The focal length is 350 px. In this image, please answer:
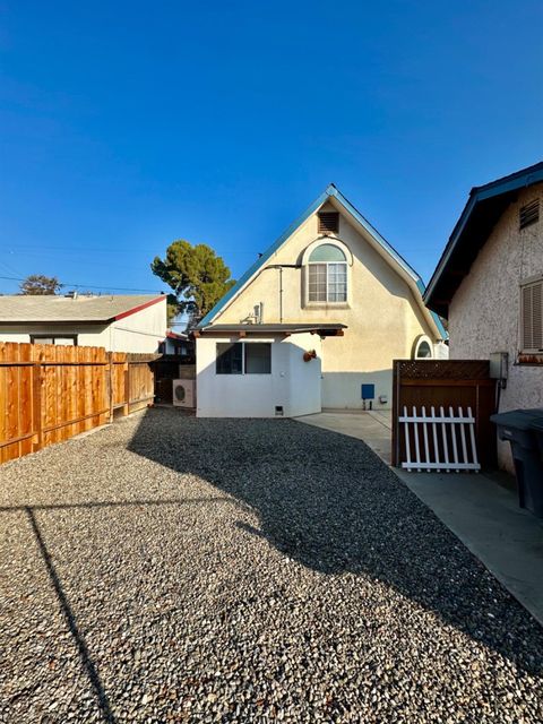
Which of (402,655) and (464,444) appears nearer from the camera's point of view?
(402,655)

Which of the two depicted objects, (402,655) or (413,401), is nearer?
(402,655)

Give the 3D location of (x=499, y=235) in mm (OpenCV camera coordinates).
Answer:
(4034, -2232, 6125)

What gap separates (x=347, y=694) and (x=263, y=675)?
0.48m

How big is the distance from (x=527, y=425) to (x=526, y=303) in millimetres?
2630

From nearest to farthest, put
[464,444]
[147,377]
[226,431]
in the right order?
[464,444] → [226,431] → [147,377]

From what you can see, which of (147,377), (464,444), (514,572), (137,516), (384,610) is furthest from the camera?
(147,377)

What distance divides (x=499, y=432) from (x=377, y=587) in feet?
7.86

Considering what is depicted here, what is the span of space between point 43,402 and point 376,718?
7963 mm

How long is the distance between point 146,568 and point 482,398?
5.93m

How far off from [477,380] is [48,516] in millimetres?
6883

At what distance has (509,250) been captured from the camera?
577 centimetres

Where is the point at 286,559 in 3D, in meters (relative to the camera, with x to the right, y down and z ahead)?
(0.14, 1.84, 3.23)

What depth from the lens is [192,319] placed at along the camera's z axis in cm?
3216

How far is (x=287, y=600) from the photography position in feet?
8.73

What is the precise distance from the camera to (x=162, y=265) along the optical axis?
99.2 feet

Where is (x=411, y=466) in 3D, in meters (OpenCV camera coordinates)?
(2.46, 1.84, 6.10)

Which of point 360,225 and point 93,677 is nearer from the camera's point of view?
point 93,677

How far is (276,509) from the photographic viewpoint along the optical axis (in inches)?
173

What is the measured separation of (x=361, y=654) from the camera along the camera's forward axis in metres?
2.15

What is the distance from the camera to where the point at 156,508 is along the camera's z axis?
4402mm

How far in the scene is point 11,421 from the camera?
6496mm

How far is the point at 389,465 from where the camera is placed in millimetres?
6406
